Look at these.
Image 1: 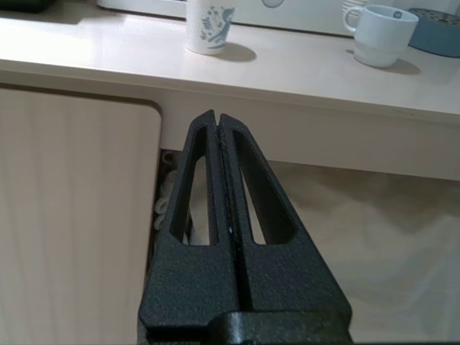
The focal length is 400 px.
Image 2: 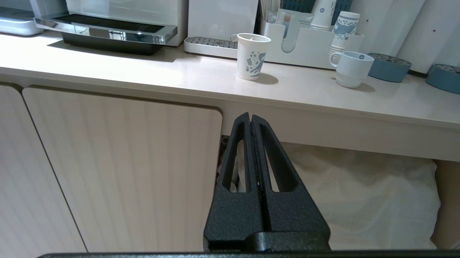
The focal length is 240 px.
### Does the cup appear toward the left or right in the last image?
Right

